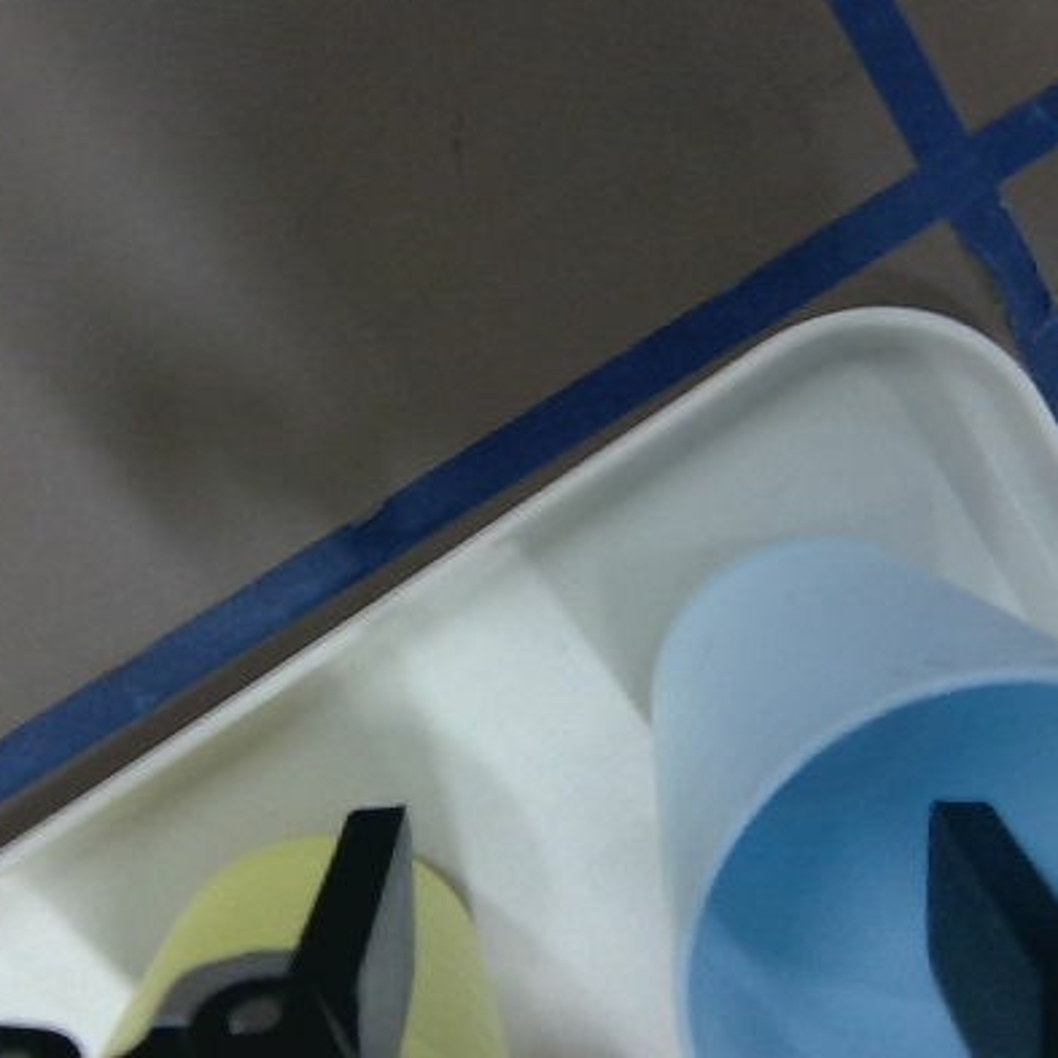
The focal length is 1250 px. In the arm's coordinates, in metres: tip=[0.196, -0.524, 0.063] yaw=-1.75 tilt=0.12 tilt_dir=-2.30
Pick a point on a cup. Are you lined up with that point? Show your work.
Cup: pixel (835, 687)
Going straight down, the gripper lands at: (666, 864)
Offset right in the picture ≈ 0.020 m
Offset up in the picture ≈ 0.025 m
Picture right, in the arm's axes = (cos(yaw), sin(yaw)) = (cos(-1.75), sin(-1.75)) = (-0.178, -0.984)
Picture up, in the arm's axes = (-sin(yaw), cos(yaw)) = (0.984, -0.178)
Move = offset right × picture right + offset up × picture up = 0.020 × (-0.178, -0.984) + 0.025 × (0.984, -0.178) = (0.021, -0.024) m
Target = tip + move = (0.196, -0.524) + (0.021, -0.024) = (0.217, -0.548) m
Distance to move = √(0.021² + (-0.024)²) = 0.032 m
Lined up (within 0.02 m)? 0.032 ≥ 0.02, so no
